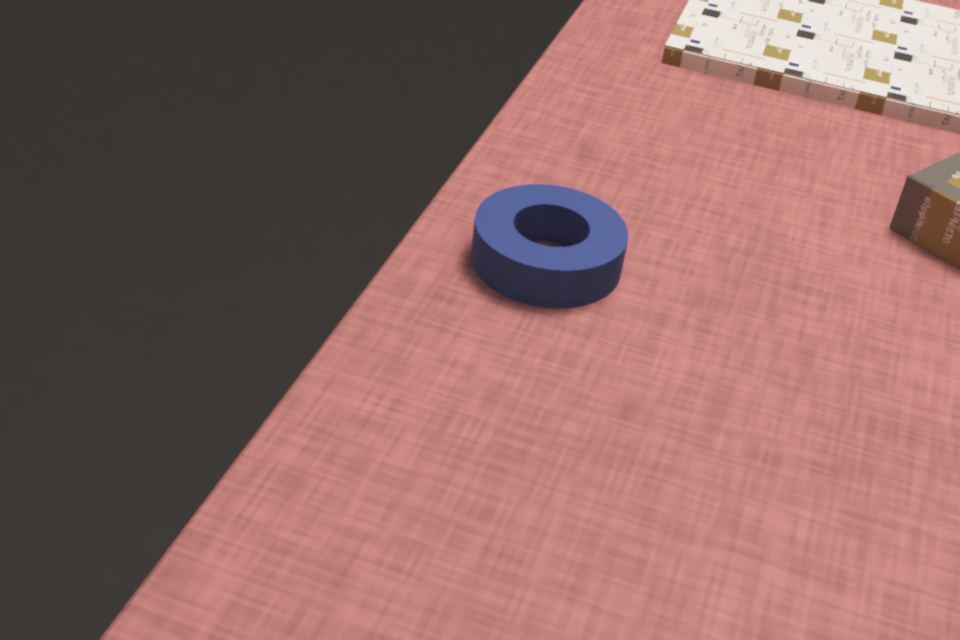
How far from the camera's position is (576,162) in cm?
60.9

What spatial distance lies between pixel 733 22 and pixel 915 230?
0.208 meters

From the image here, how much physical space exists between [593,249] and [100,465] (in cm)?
101.1

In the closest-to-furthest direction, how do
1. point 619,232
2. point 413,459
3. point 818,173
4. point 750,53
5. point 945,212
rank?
1. point 413,459
2. point 619,232
3. point 945,212
4. point 818,173
5. point 750,53

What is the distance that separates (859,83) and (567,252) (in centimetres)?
25.9

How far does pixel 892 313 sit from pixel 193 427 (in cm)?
105.7

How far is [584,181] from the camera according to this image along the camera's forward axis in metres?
0.595

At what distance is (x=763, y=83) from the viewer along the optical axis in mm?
691

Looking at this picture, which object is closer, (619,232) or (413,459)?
(413,459)

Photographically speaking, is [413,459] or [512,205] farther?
[512,205]

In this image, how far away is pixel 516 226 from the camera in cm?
53.8

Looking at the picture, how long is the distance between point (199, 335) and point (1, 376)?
0.236 m

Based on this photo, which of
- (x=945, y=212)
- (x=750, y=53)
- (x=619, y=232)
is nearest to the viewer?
(x=619, y=232)

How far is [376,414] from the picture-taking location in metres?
0.454

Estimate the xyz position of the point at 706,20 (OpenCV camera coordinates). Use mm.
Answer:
(129, -171, 729)

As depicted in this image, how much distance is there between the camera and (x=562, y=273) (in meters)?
0.504

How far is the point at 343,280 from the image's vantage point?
1.710m

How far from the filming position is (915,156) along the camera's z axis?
64.7 cm

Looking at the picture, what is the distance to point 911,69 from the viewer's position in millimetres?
704

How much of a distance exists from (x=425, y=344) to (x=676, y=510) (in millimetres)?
118

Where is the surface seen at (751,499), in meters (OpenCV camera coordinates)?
(0.093, 0.062, 0.439)

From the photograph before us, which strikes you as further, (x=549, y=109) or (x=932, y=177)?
(x=549, y=109)

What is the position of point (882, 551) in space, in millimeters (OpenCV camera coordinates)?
(134, 77, 425)
